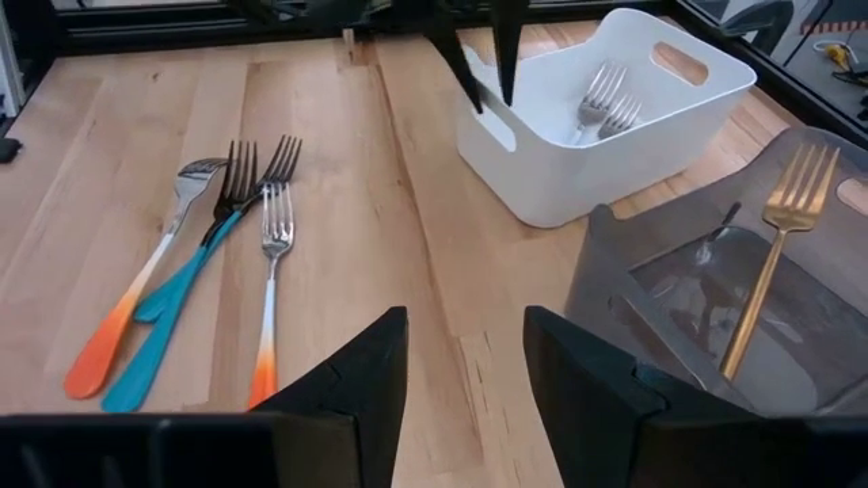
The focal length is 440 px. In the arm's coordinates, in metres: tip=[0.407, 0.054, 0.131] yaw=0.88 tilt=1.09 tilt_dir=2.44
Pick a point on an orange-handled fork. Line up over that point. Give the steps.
Orange-handled fork: pixel (91, 366)
Going straight down, the gripper lands at: (447, 478)
Offset right in the picture ≈ -0.197 m
Offset up in the picture ≈ 0.053 m
Picture right, in the arm's axes = (cos(yaw), sin(yaw)) = (cos(0.88), sin(0.88)) = (0.637, 0.771)
Picture up, in the arm's axes = (-sin(yaw), cos(yaw)) = (-0.771, 0.637)
Move = offset right * picture right + offset up * picture up = -0.197 * (0.637, 0.771) + 0.053 * (-0.771, 0.637) = (-0.166, -0.118) m
New position = tip + move = (0.407, 0.054) + (-0.166, -0.118) = (0.241, -0.064) m
Distance to move = sqrt((-0.166)^2 + (-0.118)^2) = 0.204 m
Lined up already (within 0.02 m)? 0.204 >= 0.02, so no
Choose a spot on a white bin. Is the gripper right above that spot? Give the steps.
White bin: pixel (549, 176)
Going straight down, the gripper lands at: (447, 478)
Offset right in the picture ≈ 0.066 m
Offset up in the picture ≈ 0.160 m
Picture right, in the arm's axes = (cos(yaw), sin(yaw)) = (cos(0.88), sin(0.88)) = (0.637, 0.771)
Picture up, in the arm's axes = (-sin(yaw), cos(yaw)) = (-0.771, 0.637)
Move = offset right * picture right + offset up * picture up = 0.066 * (0.637, 0.771) + 0.160 * (-0.771, 0.637) = (-0.081, 0.153) m
New position = tip + move = (0.407, 0.054) + (-0.081, 0.153) = (0.326, 0.207) m
Distance to move = sqrt((-0.081)^2 + 0.153^2) = 0.173 m
Lined up (within 0.02 m)? 0.173 >= 0.02, so no
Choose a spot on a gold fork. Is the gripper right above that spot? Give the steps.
Gold fork: pixel (794, 208)
Going straight down, the gripper lands at: (447, 478)
Offset right in the picture ≈ 0.205 m
Offset up in the picture ≈ 0.129 m
Picture right, in the arm's axes = (cos(yaw), sin(yaw)) = (cos(0.88), sin(0.88)) = (0.637, 0.771)
Picture up, in the arm's axes = (-sin(yaw), cos(yaw)) = (-0.771, 0.637)
Move = offset right * picture right + offset up * picture up = 0.205 * (0.637, 0.771) + 0.129 * (-0.771, 0.637) = (0.031, 0.240) m
New position = tip + move = (0.407, 0.054) + (0.031, 0.240) = (0.438, 0.294) m
Distance to move = sqrt(0.031^2 + 0.240^2) = 0.242 m
Lined up (within 0.02 m)? 0.242 >= 0.02, so no
